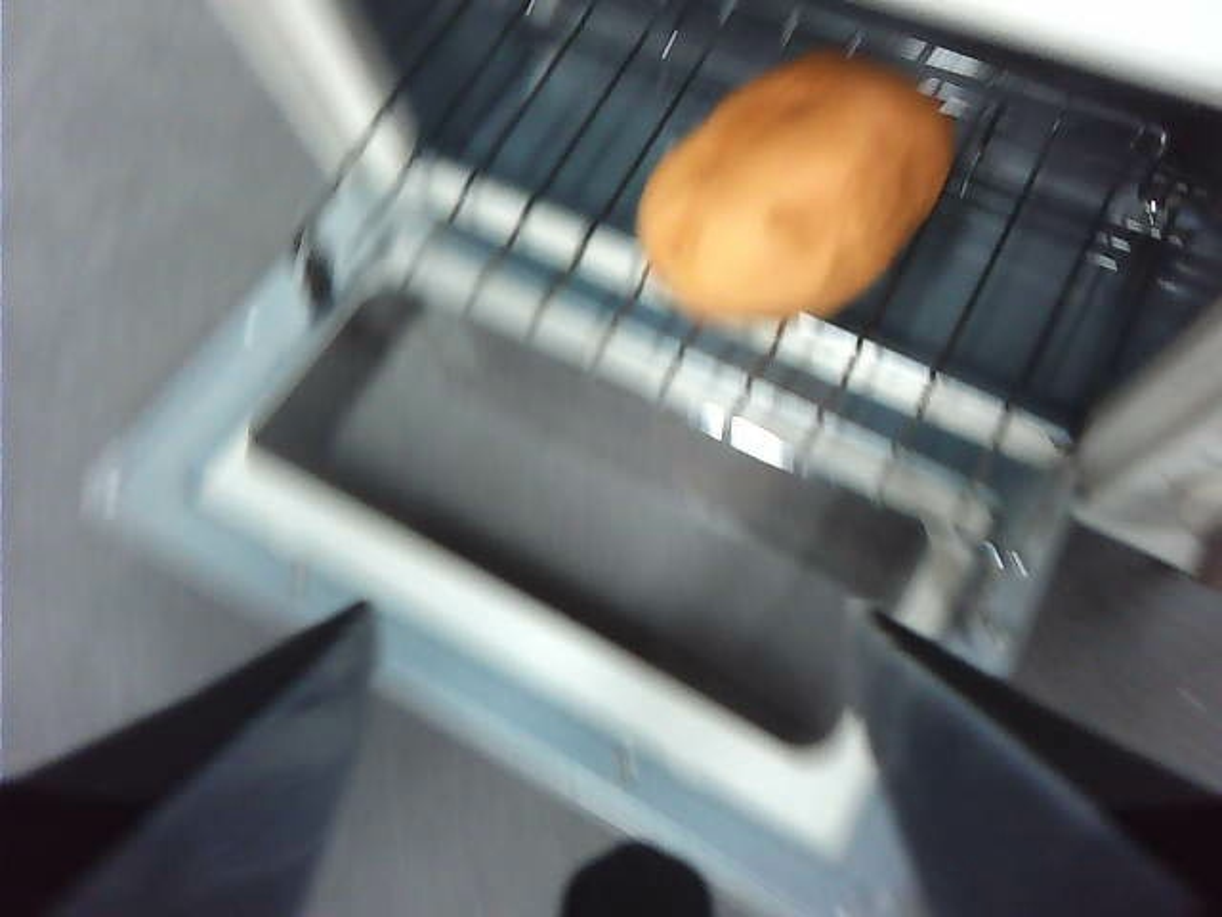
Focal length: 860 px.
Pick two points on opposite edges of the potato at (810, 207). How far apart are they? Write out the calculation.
Physical size ≈ 6.6 cm
Edges: (712, 108), (879, 276)
Apparent size = sqrt((879 - 712)^2 + (276 - 108)^2) = 237 px
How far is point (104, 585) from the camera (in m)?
0.321
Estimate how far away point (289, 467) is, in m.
0.331
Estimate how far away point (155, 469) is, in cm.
28.4
